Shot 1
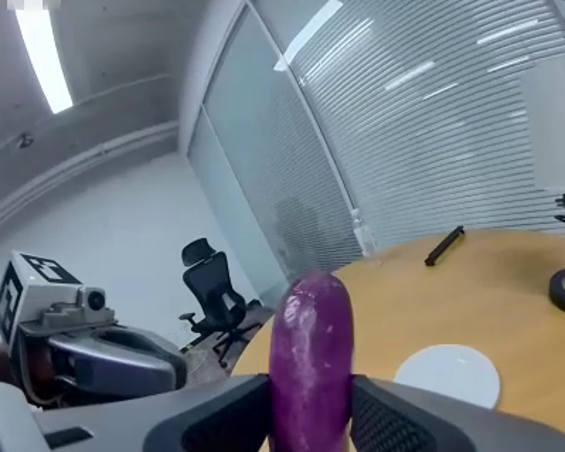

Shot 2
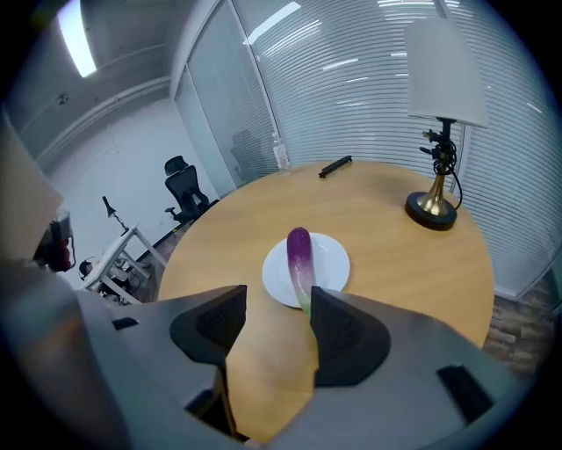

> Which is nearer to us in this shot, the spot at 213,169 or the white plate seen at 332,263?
white plate seen at 332,263
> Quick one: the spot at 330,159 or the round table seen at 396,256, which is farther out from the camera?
spot at 330,159
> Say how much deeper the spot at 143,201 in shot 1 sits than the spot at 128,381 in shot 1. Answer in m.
2.715
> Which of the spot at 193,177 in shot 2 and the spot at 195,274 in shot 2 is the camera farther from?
spot at 193,177 in shot 2
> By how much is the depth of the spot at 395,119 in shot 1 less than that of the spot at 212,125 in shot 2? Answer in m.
0.562
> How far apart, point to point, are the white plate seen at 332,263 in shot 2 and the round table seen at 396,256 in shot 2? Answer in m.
0.119
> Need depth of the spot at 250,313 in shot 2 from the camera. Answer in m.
0.192
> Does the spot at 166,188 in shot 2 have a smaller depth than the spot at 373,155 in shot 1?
nope
